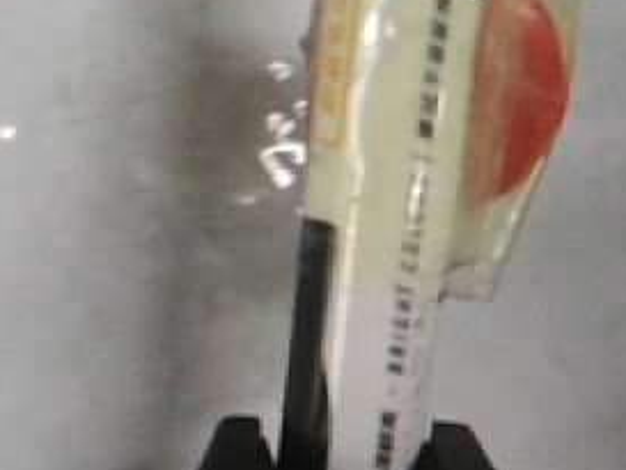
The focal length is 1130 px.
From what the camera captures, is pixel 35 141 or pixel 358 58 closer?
pixel 358 58

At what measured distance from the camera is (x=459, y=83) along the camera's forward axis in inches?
3.81

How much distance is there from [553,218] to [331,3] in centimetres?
8.5

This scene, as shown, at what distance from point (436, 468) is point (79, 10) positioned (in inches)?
2.46

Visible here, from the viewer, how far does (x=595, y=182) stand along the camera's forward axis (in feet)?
0.575

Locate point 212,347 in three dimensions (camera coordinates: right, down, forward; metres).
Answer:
(-0.012, 0.014, 0.138)

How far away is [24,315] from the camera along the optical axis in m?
0.125

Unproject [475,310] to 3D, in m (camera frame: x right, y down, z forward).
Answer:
(0.024, 0.011, 0.164)

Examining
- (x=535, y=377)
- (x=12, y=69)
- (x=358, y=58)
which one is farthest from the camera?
(x=535, y=377)

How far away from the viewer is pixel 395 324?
98mm

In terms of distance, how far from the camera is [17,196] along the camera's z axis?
122 millimetres

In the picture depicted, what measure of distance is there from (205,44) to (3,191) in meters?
0.029

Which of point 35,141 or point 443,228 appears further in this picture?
point 35,141

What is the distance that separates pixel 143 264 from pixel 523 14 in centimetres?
5.3

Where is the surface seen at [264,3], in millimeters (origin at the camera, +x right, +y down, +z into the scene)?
(-6, -28, 137)

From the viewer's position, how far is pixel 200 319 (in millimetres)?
137

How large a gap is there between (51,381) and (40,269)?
0.013m

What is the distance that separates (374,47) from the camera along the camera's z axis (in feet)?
0.309

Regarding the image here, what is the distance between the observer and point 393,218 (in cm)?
9.6

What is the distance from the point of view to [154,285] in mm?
133

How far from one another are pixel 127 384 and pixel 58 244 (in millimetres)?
19

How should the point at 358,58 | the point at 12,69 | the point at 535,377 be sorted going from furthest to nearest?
the point at 535,377 > the point at 12,69 > the point at 358,58

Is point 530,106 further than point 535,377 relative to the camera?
No
